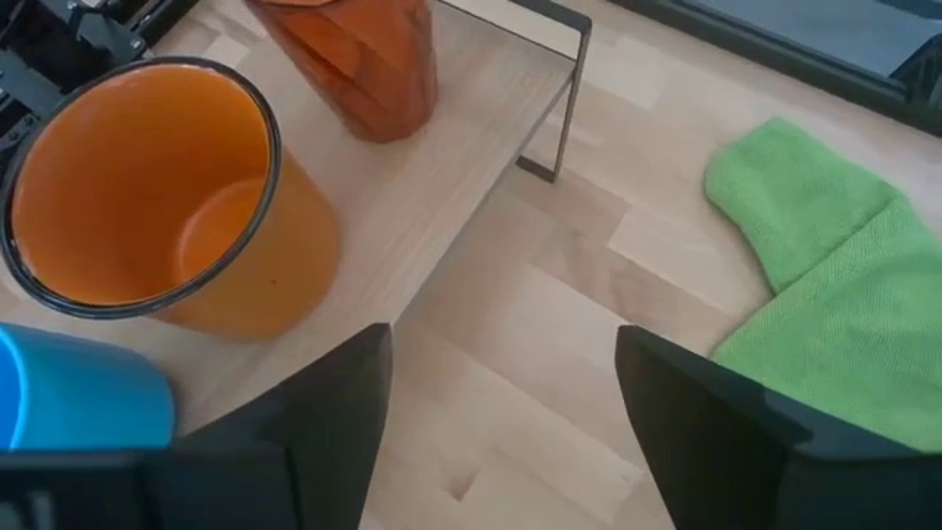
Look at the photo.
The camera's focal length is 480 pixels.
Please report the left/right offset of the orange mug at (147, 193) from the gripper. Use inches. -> left by 6.7in
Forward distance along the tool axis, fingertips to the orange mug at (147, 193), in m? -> 0.135m
